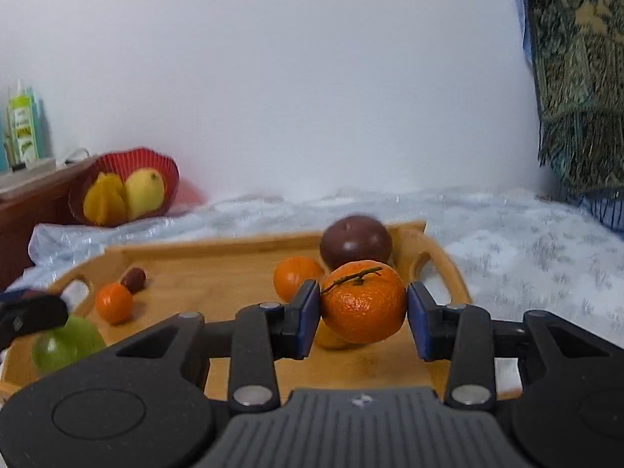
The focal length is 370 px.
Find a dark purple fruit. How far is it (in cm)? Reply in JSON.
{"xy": [355, 237], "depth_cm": 30.9}
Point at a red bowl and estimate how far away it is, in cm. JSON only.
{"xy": [127, 162], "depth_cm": 61.4}
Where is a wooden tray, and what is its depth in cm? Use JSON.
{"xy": [213, 277], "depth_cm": 33.3}
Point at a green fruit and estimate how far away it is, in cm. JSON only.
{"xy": [71, 343], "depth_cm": 16.3}
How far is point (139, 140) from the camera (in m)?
0.673
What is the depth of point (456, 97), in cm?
66.9
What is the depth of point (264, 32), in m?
0.625
